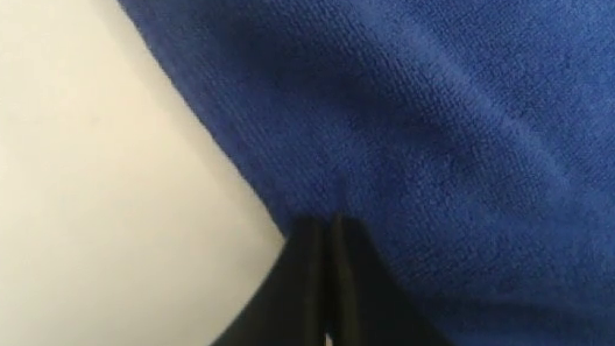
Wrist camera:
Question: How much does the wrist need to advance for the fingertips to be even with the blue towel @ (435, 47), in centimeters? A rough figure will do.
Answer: About 3 cm, forward only.

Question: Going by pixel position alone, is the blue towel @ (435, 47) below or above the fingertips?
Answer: In the photo, the blue towel @ (435, 47) is above the fingertips.

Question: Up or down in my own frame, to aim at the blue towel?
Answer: Up in the wrist-cam view.

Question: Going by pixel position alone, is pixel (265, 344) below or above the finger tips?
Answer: In the picture, pixel (265, 344) is below the finger tips.

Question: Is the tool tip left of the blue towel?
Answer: Yes.

